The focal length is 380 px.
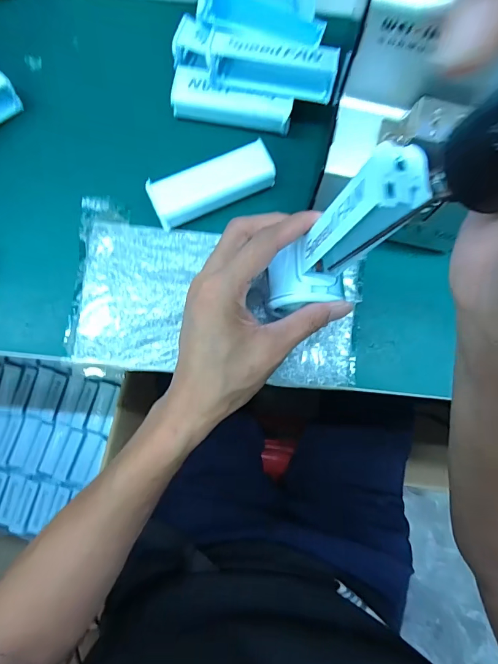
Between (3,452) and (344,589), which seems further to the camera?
(3,452)

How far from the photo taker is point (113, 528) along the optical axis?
262mm

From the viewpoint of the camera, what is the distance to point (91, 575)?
26.0 cm

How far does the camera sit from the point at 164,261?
1.049ft

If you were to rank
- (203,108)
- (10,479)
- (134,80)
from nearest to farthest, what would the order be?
(203,108) → (134,80) → (10,479)

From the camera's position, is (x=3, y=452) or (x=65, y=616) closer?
(x=65, y=616)

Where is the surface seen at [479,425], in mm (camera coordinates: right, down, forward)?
(105, 43, 172)

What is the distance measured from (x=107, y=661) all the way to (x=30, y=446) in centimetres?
62.6

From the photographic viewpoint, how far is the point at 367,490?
1.641 feet

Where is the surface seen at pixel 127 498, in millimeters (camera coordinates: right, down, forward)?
(-83, 115, 259)

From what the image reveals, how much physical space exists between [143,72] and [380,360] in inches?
13.97

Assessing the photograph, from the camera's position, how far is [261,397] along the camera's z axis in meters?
1.061

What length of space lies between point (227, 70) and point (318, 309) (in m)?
0.214

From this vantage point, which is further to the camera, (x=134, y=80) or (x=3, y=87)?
(x=134, y=80)

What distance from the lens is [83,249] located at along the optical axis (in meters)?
0.322

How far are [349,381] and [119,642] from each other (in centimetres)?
28.2

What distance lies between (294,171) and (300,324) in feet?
0.524

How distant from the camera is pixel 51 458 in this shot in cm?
79.2

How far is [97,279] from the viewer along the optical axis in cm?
31.5

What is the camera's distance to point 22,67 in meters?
0.349

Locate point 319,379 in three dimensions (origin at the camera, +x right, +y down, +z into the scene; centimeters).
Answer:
(5.7, 3.8, 30.6)

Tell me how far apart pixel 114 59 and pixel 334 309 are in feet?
1.076

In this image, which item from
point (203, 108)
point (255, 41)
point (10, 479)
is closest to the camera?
point (255, 41)
